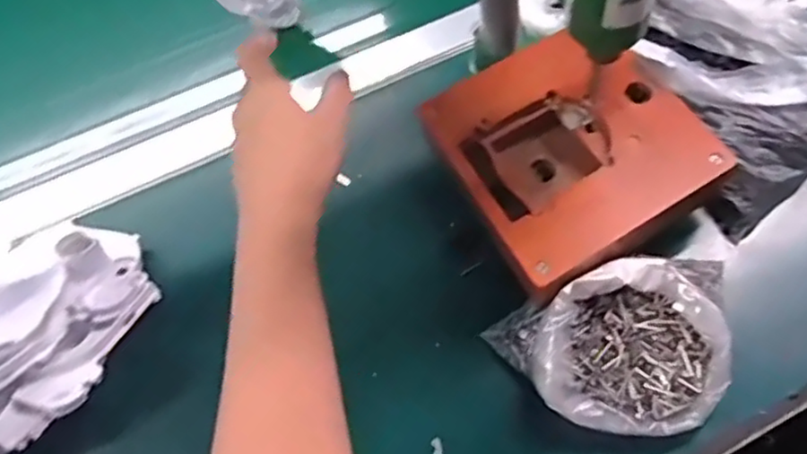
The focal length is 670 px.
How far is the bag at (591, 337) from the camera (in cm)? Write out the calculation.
Edges: (481, 337), (731, 337)
Real size ~ 15.3 cm
Size in the image = 731 - 481 = 250 px
Depth = focal length * real size / size in the image = 670 * 15.3 / 250 = 41.0 cm
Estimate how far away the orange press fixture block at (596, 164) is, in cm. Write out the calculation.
Edges: (491, 237), (691, 109)
Real size ~ 16.2 cm
Size in the image = sqrt((691 - 491)**2 + (237 - 109)**2) = 237 px
Depth = focal length * real size / size in the image = 670 * 16.2 / 237 = 45.8 cm
